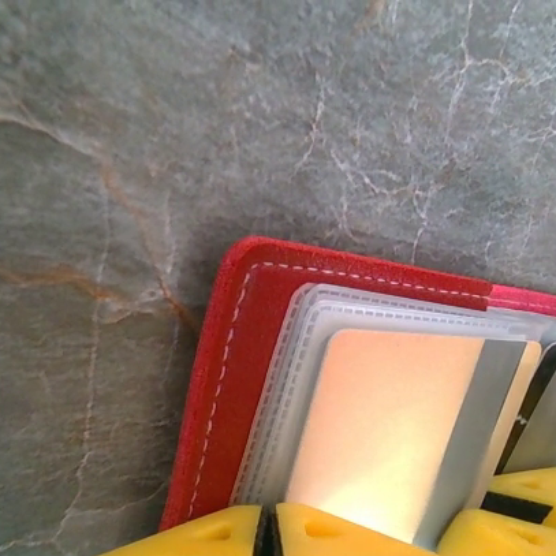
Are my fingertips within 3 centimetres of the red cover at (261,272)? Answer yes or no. No.
